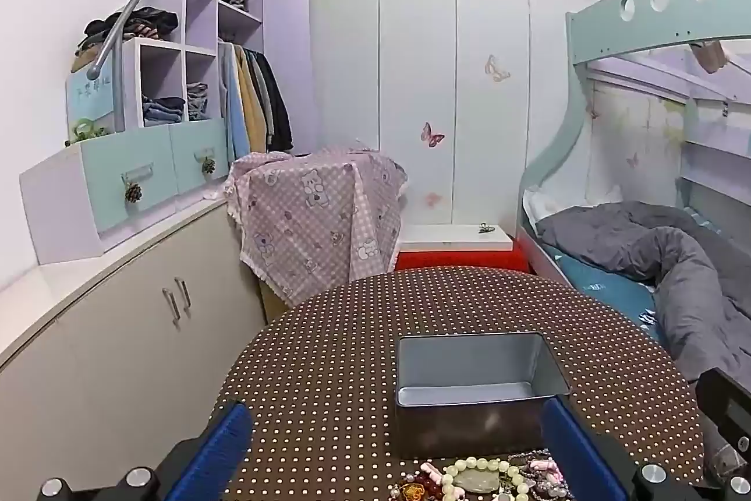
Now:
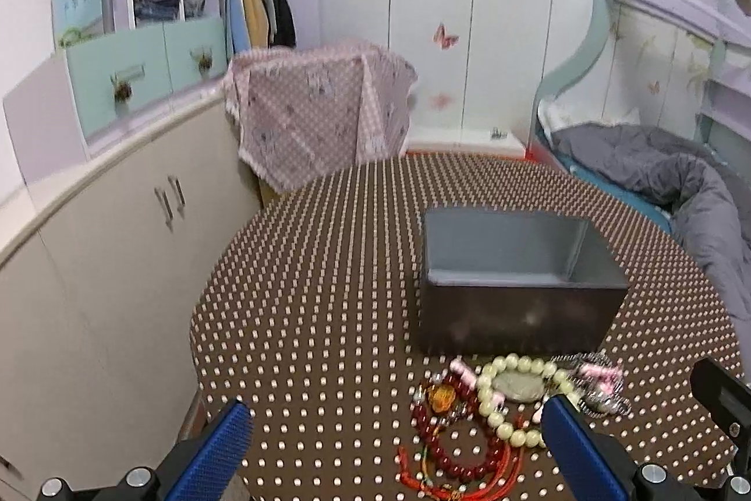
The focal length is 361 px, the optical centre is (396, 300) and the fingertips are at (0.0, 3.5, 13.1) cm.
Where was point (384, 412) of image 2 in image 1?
out of view
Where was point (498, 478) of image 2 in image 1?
out of view
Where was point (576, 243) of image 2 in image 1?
[533, 355]
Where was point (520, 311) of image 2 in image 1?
[479, 422]
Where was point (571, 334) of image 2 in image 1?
[526, 435]
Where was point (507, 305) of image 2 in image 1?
[468, 418]
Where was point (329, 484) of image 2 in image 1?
out of view
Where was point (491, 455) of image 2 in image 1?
out of view
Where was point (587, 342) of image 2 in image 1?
[540, 440]
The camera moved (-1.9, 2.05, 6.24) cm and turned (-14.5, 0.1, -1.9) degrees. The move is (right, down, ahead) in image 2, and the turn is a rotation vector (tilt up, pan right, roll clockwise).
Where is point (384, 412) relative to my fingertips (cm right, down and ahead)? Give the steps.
In image 1: out of view, so can't triangulate
Depth ≈ 21.7 cm
Right of the camera ≈ -0.8 cm
Down from the camera ≈ 7.0 cm
From the fingertips = (right, down, depth) − fingertips = (-0.8, 7.0, 21.7) − (0.0, 3.5, 13.1) = (-0.8, 3.5, 8.6) cm
Would closing now pinch that exact spot? no
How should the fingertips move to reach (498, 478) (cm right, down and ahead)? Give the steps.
In image 1: out of view, so can't triangulate
Depth ≈ 17.6 cm
Right of the camera ≈ 5.6 cm
Down from the camera ≈ 9.8 cm
From the fingertips = (right, down, depth) − fingertips = (5.6, 9.8, 17.6) − (0.0, 3.5, 13.1) = (5.6, 6.3, 4.5) cm
Would closing now pinch that exact spot? no
